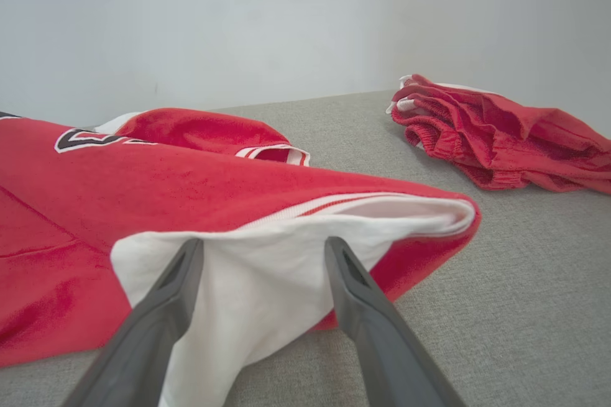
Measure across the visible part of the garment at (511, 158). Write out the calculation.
Real size: about 5.9 cm
Edge pixels: (504, 188), (524, 106)
Size in pixels = sqrt((524 - 504)^2 + (188 - 106)^2) = 84 px
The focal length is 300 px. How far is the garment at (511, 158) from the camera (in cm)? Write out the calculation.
Depth = focal length * real size / size in pixels = 300 * 5.9 / 84 = 21.1 cm
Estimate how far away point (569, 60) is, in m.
0.59
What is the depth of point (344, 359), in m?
0.15
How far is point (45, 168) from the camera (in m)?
0.19
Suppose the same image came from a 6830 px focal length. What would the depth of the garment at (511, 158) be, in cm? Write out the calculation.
Depth = focal length * real size / size in pixels = 6830 * 5.9 / 84 = 479.7 cm
